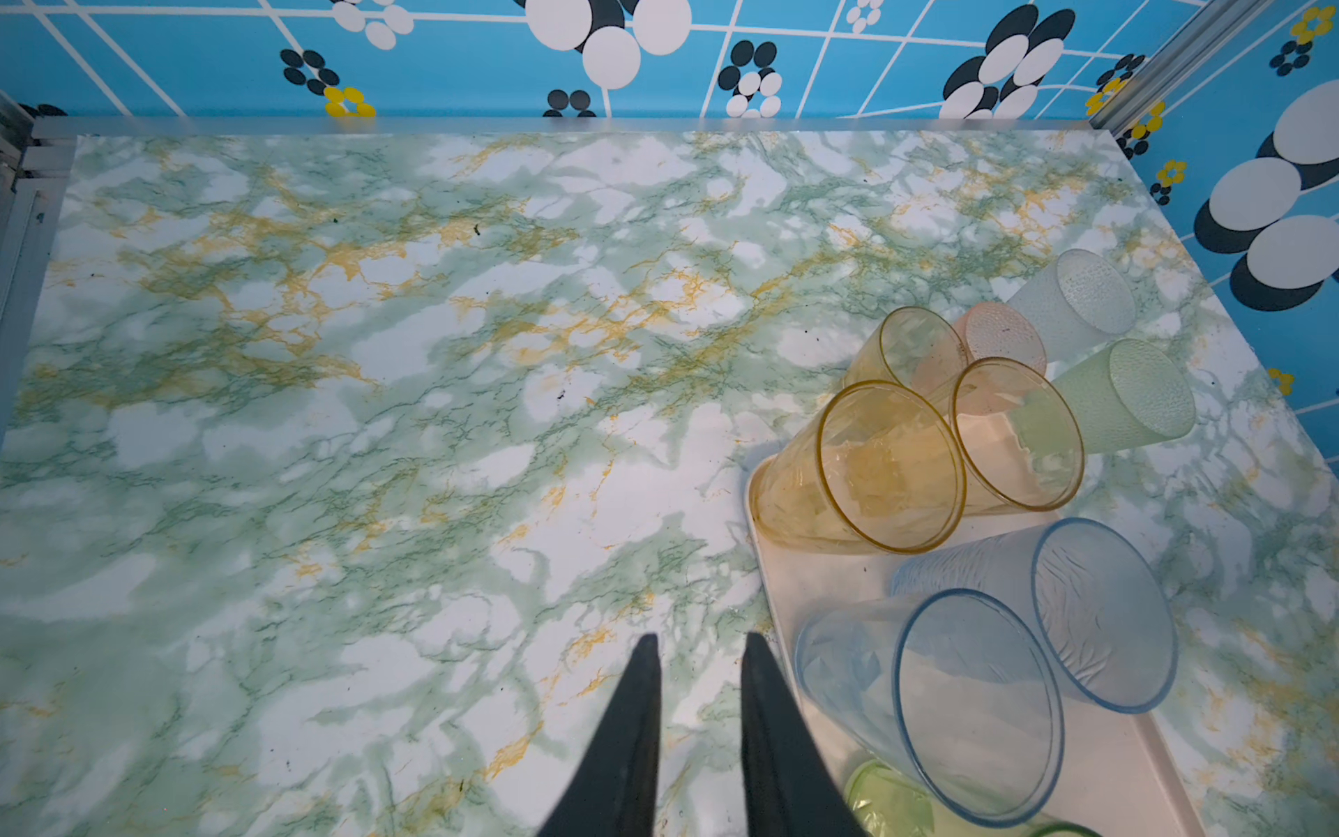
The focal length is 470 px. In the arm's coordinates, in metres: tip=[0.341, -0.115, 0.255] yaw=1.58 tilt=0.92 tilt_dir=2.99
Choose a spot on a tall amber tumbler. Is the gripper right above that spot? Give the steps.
Tall amber tumbler: pixel (1029, 428)
Spot straight below the gripper: (617, 632)
Gap right in the picture: about 0.239 m
Gap up in the picture: about 0.106 m
Picture right, in the arm's axes = (cos(yaw), sin(yaw)) = (cos(1.58), sin(1.58)) = (-0.009, 1.000)
Picture up, in the arm's axes = (-sin(yaw), cos(yaw)) = (-1.000, -0.009)
Move = gap right * picture right + gap up * picture up = 0.239 * (-0.009, 1.000) + 0.106 * (-1.000, -0.009) = (-0.108, 0.238) m
Target = tip + move = (0.341, -0.115) + (-0.108, 0.238) = (0.233, 0.123) m
Distance to move = sqrt((-0.108)^2 + 0.238^2) = 0.261 m
Lined up (within 0.02 m)? 0.261 >= 0.02, so no
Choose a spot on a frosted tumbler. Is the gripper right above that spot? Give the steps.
Frosted tumbler: pixel (1104, 667)
Spot straight below the gripper: (617, 632)
Gap right in the picture: about 0.252 m
Gap up in the picture: about -0.018 m
Picture right, in the arm's axes = (cos(yaw), sin(yaw)) = (cos(1.58), sin(1.58)) = (-0.009, 1.000)
Picture up, in the arm's axes = (-sin(yaw), cos(yaw)) = (-1.000, -0.009)
Move = gap right * picture right + gap up * picture up = 0.252 * (-0.009, 1.000) + (-0.018) * (-1.000, -0.009) = (0.016, 0.252) m
Target = tip + move = (0.341, -0.115) + (0.016, 0.252) = (0.357, 0.137) m
Distance to move = sqrt(0.016^2 + 0.252^2) = 0.253 m
Lined up (within 0.02 m)? 0.253 >= 0.02, so no
